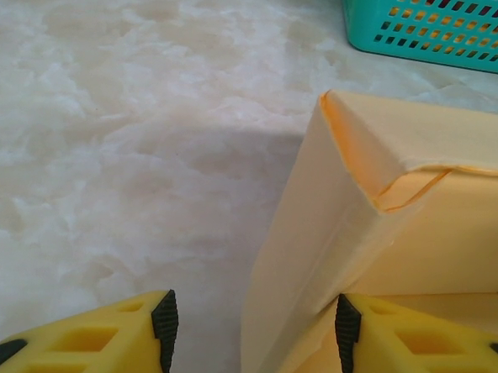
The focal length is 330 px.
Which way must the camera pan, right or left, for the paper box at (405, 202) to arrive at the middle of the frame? right
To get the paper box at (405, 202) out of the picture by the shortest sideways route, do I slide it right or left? right
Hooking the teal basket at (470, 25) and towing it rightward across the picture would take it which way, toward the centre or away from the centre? away from the centre
